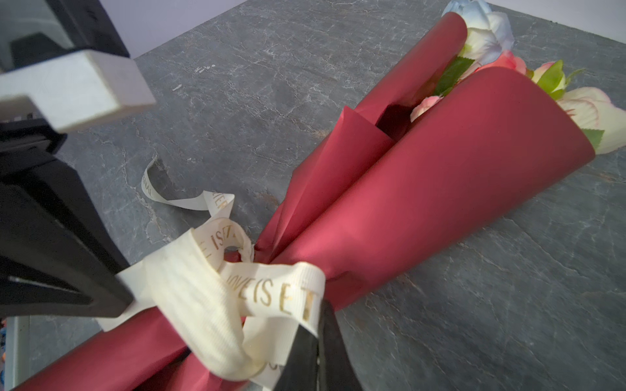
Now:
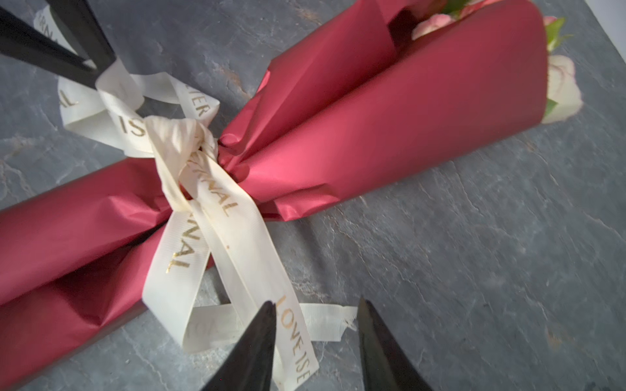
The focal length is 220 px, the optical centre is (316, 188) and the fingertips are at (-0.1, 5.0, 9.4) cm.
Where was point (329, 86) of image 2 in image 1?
[337, 181]
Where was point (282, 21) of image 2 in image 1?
[303, 145]
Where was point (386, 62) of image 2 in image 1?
[385, 149]
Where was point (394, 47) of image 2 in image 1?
[388, 136]
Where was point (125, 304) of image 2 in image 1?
out of view
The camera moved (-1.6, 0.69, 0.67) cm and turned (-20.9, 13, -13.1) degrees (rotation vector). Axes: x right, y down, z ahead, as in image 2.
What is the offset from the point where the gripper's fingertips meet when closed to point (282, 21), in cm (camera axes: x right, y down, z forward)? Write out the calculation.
In image 1: (303, 145)
Lens distortion: small, but non-square pixels can throw off triangulation
Estimated depth ≈ 21.6 cm
Right of the camera ≈ -3.4 cm
Down from the camera ≈ -15.4 cm
Offset = (right, down, depth) - fingertips = (-3.4, -15.4, 21.6) - (-0.1, 5.0, 9.4) = (-3.3, -20.4, 12.2) cm
Between the fingers? no
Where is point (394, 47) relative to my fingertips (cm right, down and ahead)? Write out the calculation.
In image 1: (388, 136)
Lens distortion: small
With the camera's turn undone = (388, 136) rotated by (20.9, -13, 13.1) degrees = (363, 60)
Parallax in x = 363 - 394 = -31 px
Pixels from centre = 363 - 316 = 47 px
Depth = (focal length * move right - pixels from centre * move ahead) / parallax = (220 * (-1.6) - 47 * 0.67) / (-31) = (-352 - 31.49) / (-31) = -383.49 / (-31) = 12.4 cm
Right of the camera ≈ 4.4 cm
Down from the camera ≈ -7.5 cm
Offset = (right, down, depth) - fingertips = (4.4, -7.5, 12.4) - (-0.1, 5.0, 9.4) = (4.5, -12.5, 3.0) cm
Between the fingers? no
